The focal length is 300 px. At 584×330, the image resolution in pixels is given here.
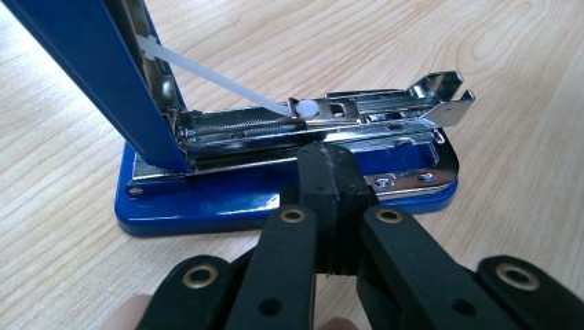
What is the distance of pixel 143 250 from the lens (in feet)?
0.348

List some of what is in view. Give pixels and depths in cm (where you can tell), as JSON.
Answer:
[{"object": "blue stapler", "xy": [276, 186]}, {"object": "white plastic strip", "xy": [221, 79]}, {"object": "chrome magazine", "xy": [329, 120], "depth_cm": 10.6}]

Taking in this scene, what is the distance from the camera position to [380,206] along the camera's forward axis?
7.2 centimetres

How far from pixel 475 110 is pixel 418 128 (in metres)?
0.069

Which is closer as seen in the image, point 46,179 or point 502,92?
point 46,179

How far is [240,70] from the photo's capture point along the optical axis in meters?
0.164

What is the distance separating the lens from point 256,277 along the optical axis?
0.051m

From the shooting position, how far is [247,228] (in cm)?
11.1

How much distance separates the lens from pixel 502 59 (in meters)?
0.186

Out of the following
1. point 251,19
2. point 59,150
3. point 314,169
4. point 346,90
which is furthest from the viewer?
point 251,19

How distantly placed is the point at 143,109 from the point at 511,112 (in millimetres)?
178

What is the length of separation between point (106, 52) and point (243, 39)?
128 millimetres

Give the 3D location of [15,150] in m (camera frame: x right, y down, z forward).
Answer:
(-0.117, -0.006, 0.126)

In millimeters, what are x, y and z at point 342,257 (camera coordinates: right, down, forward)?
(13, 24, 76)

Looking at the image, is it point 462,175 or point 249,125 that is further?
point 462,175

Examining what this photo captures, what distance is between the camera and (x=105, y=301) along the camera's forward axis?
0.315ft

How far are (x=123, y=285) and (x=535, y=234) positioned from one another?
0.518ft

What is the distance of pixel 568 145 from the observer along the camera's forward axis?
149mm
